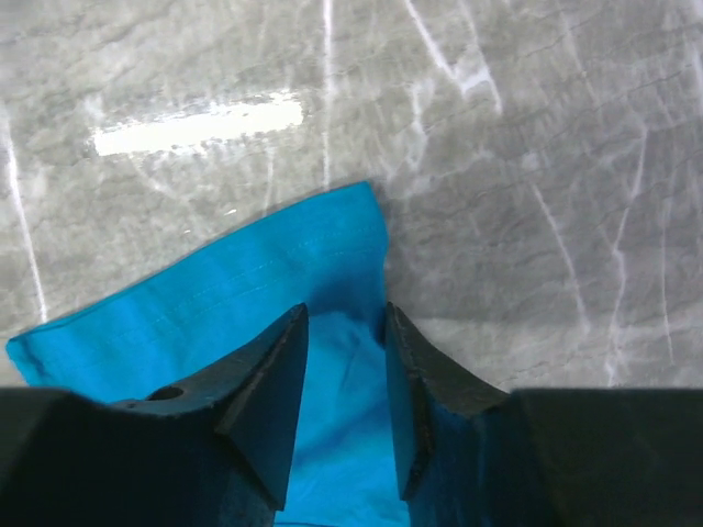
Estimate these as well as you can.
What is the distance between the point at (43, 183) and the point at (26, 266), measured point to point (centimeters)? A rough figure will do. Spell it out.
four centimetres
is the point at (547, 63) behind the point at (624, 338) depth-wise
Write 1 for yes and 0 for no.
0
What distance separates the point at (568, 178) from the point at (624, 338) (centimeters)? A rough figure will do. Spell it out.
six centimetres
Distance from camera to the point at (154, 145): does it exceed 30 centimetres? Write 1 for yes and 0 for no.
0
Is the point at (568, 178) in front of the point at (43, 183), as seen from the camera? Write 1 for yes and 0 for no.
1
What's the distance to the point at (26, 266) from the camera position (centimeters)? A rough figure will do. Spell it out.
seventeen centimetres
